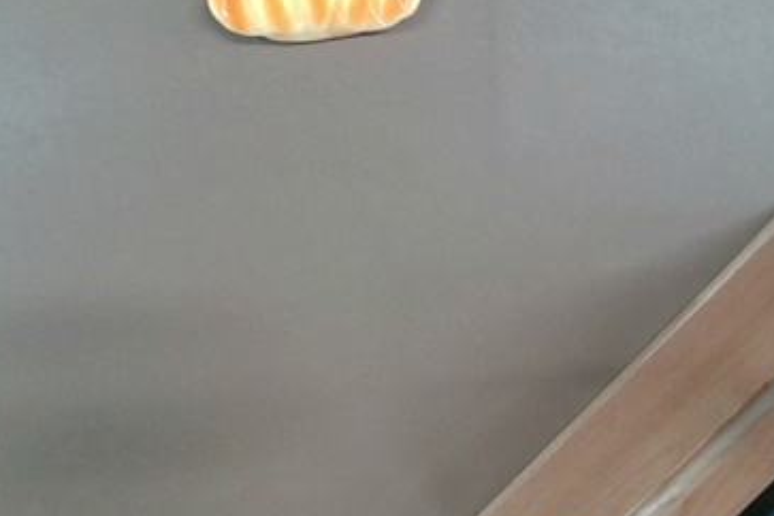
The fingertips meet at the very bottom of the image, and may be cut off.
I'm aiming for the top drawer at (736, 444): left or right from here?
right

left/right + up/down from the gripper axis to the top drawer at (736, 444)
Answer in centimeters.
20.0 centimetres right and 8.8 centimetres down

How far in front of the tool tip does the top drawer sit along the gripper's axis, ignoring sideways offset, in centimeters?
roughly 23.0 centimetres

